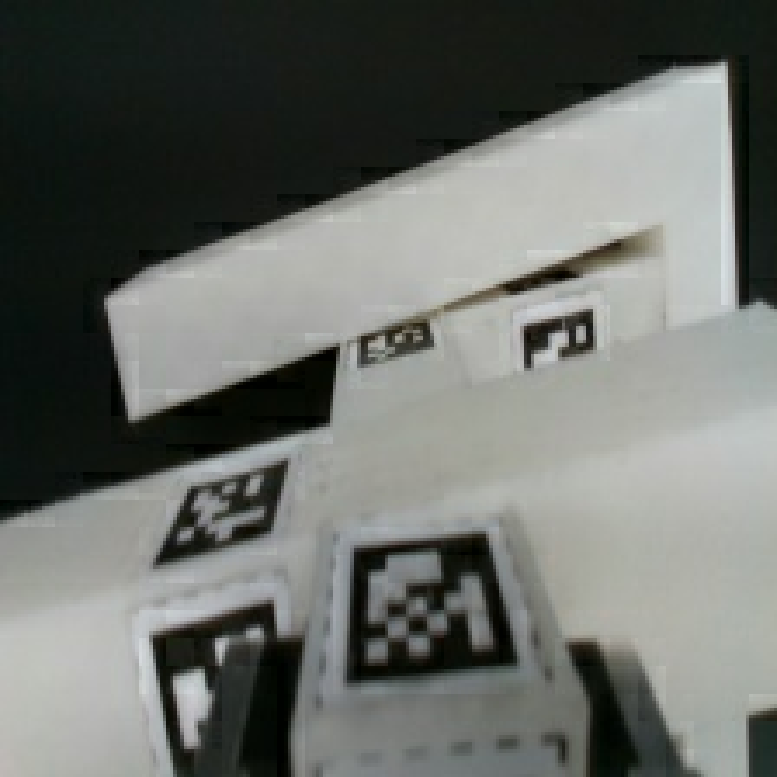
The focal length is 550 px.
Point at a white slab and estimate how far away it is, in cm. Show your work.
Location: (657, 150)
Edge pixels: (112, 295), (731, 188)
Size in pixels = √((731 - 112)² + (295 - 188)²) = 628 px
True size ≈ 17.1 cm
Distance from the camera = focal length × true size / size in pixels = 550 × 17.1 / 628 = 15.0 cm
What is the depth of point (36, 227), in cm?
17.5
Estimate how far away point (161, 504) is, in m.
0.106
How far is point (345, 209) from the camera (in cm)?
15.0
